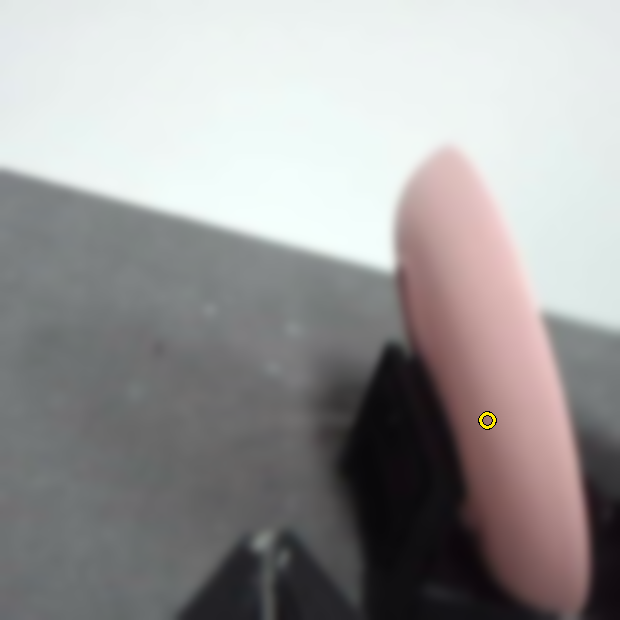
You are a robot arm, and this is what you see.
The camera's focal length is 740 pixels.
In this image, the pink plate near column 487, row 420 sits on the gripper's right.
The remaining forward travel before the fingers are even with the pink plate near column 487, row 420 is 117 mm.
